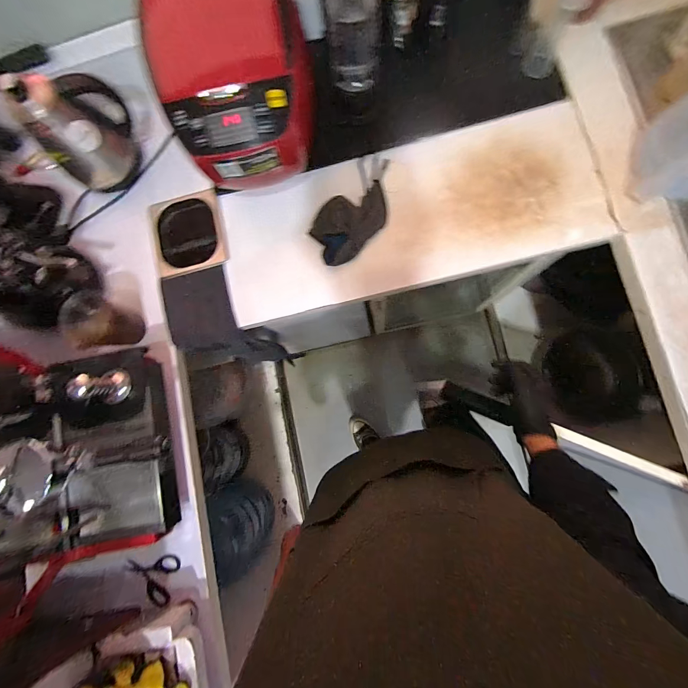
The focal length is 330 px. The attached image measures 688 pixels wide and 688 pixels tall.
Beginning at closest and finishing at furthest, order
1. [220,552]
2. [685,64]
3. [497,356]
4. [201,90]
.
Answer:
[201,90]
[685,64]
[220,552]
[497,356]

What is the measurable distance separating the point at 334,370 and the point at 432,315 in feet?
1.70

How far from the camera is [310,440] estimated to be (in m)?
1.49

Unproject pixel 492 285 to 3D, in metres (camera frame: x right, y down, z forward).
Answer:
(0.624, -0.248, 1.391)

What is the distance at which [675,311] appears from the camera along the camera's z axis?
0.59 m

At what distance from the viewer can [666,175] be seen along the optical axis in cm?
59.0

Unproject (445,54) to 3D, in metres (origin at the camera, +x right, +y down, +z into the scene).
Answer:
(0.206, -0.590, 0.672)

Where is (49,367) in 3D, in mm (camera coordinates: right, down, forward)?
(-512, 41, 575)

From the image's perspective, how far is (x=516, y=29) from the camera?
64.3 cm

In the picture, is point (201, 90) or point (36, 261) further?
point (36, 261)

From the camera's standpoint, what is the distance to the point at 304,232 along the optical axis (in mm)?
684

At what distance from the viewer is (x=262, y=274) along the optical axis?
67.7 centimetres

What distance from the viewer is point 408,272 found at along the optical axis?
25.93 inches

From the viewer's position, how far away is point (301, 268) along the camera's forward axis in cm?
67.6

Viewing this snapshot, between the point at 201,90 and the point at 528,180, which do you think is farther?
the point at 528,180

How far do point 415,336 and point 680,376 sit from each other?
100.3 cm

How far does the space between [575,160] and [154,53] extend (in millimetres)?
757

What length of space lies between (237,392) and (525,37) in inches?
49.97

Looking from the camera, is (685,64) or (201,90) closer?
(201,90)

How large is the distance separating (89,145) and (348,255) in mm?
527

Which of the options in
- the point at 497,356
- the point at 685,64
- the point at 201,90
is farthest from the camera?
the point at 497,356

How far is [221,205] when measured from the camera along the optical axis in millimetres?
701

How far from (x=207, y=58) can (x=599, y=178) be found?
72.6 centimetres
